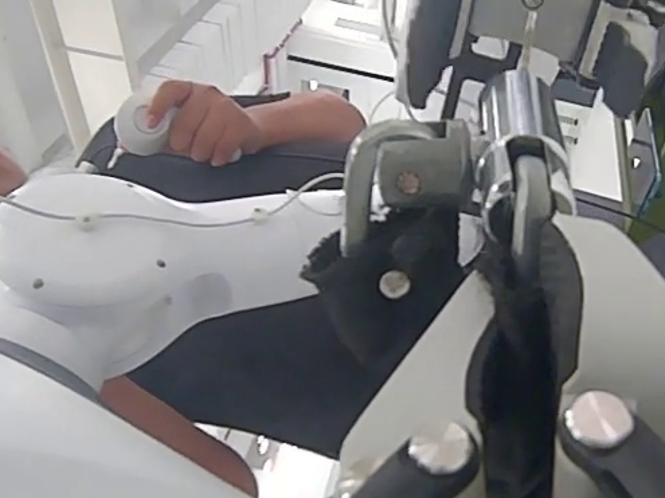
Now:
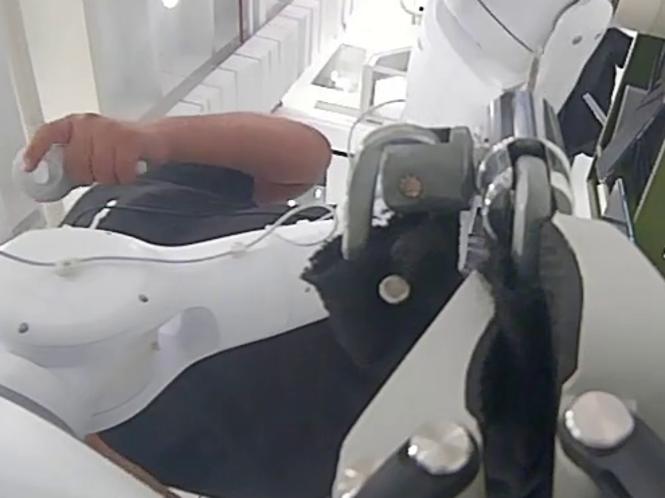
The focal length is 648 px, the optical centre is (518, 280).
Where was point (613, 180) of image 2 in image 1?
[640, 111]
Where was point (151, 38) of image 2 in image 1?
out of view
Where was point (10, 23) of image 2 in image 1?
out of view
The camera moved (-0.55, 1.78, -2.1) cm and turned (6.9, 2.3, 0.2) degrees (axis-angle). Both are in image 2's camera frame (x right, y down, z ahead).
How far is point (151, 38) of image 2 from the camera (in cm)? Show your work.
Match in image 1: out of view, so can't triangulate
Estimated depth ≈ 541.5 cm
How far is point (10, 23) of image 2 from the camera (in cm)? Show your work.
Match in image 1: out of view, so can't triangulate
Estimated depth ≈ 445.8 cm
